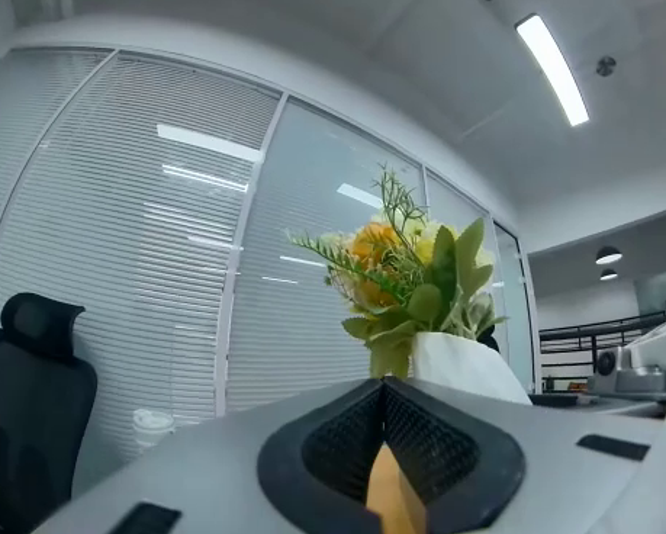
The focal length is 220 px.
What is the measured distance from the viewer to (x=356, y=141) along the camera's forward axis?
1.220 meters

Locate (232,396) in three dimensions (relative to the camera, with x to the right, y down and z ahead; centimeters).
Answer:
(-35.3, 43.4, 67.2)

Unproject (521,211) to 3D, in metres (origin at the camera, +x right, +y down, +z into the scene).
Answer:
(2.638, -0.817, 2.340)

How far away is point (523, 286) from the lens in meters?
2.056

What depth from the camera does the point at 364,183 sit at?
1.162 metres

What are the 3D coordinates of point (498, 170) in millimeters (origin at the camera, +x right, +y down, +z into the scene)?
(2294, -1408, 2393)

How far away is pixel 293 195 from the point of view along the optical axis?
95.6cm

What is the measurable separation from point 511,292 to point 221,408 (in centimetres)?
259.7

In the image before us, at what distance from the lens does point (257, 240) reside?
843mm

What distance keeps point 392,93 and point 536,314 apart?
2.997 m

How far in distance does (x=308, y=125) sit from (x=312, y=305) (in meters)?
0.948

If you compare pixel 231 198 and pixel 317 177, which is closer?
pixel 231 198

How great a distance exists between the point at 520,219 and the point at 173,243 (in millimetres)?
3611

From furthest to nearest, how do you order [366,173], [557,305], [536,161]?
1. [557,305]
2. [536,161]
3. [366,173]

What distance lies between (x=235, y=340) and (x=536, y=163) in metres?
3.993

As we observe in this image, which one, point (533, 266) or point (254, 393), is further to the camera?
point (533, 266)

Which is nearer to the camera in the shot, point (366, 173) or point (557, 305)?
point (366, 173)

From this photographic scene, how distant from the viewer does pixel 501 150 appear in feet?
7.218

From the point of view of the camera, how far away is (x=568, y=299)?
288.2 cm

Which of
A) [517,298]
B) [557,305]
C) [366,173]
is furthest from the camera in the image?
[557,305]

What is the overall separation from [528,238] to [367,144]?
2598mm

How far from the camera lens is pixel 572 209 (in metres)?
1.704

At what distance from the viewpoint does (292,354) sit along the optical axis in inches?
31.31
